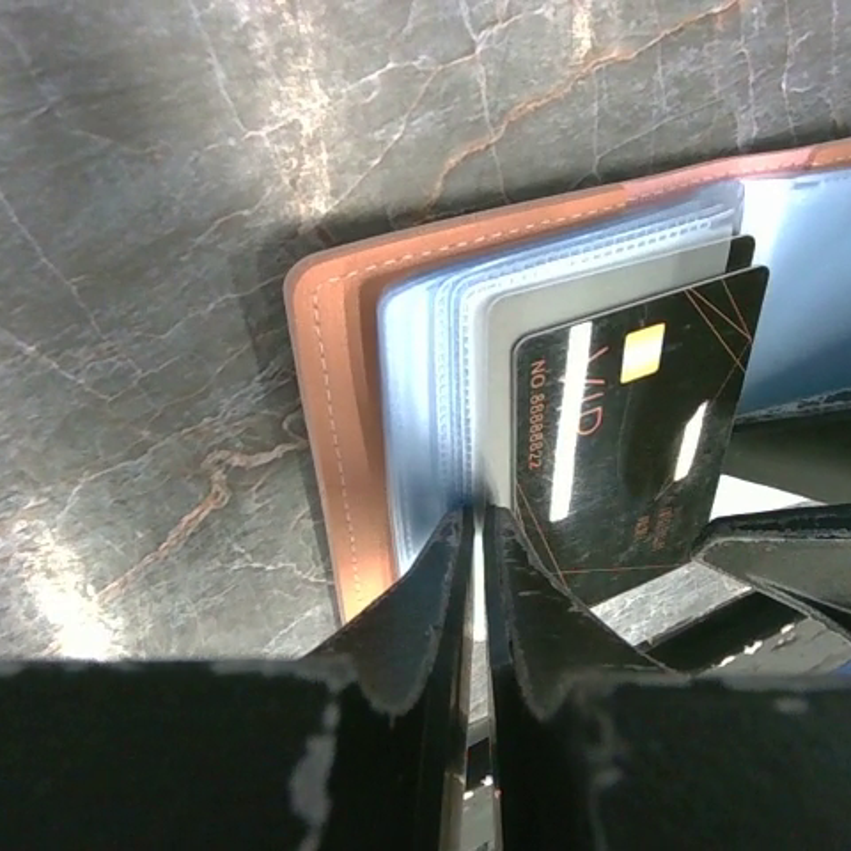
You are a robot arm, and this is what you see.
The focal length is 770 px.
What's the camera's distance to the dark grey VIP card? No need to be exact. 14 cm
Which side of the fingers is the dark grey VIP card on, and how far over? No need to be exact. 3 cm right
